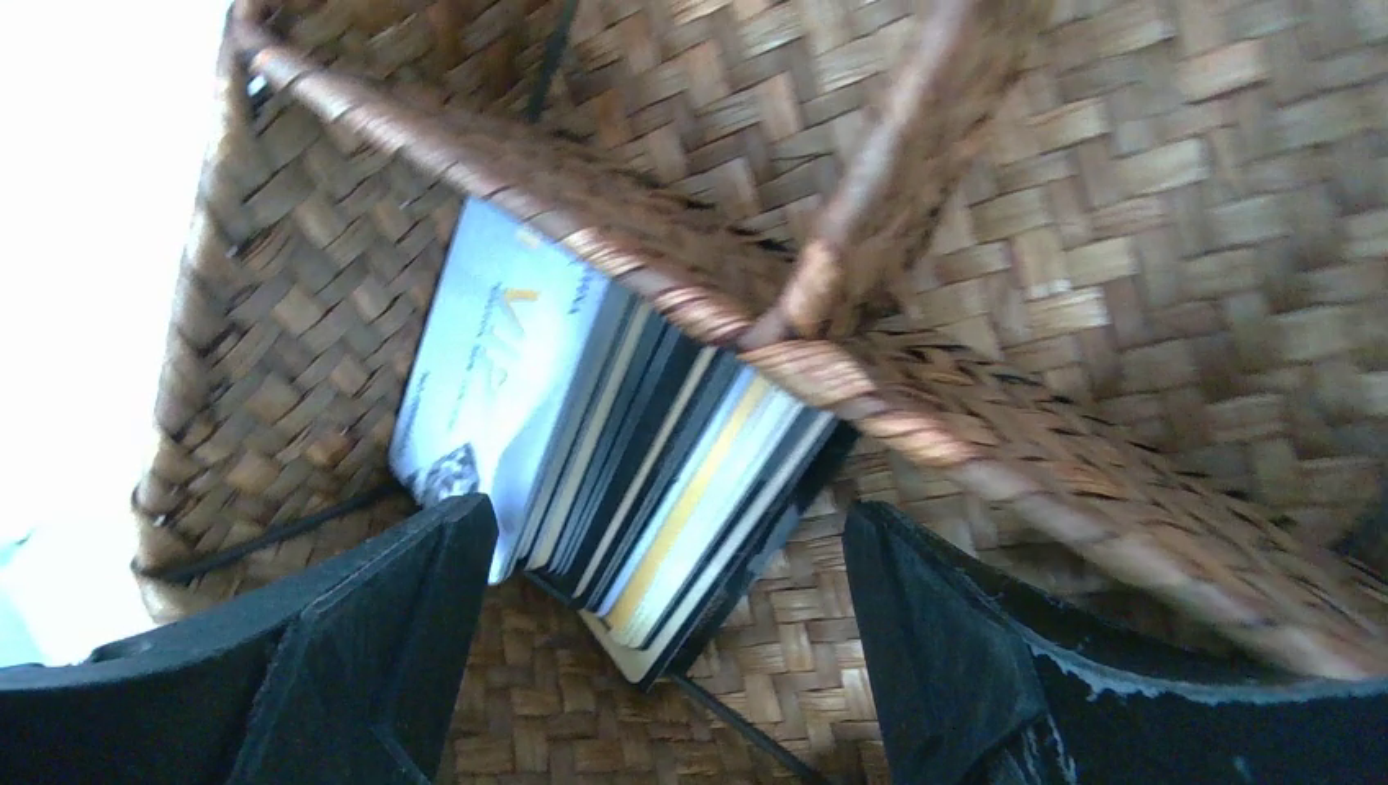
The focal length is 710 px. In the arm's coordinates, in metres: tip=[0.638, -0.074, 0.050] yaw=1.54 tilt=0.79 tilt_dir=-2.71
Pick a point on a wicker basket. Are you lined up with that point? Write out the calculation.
Wicker basket: at (1120, 241)
Where the gripper would land if lowered straight down: (698, 493)
Gap right in the picture ≈ 0.081 m
Gap up in the picture ≈ 0.056 m
Picture right, in the arm's axes = (cos(yaw), sin(yaw)) = (cos(1.54), sin(1.54)) = (0.031, 1.000)
Picture up, in the arm's axes = (-sin(yaw), cos(yaw)) = (-1.000, 0.031)
Move = gap right * picture right + gap up * picture up = 0.081 * (0.031, 1.000) + 0.056 * (-1.000, 0.031) = (-0.053, 0.083) m
New position = tip + move = (0.638, -0.074) + (-0.053, 0.083) = (0.585, 0.009) m
Length of the move = sqrt((-0.053)^2 + 0.083^2) = 0.098 m
Lined up (within 0.02 m)? 0.098 >= 0.02, so no
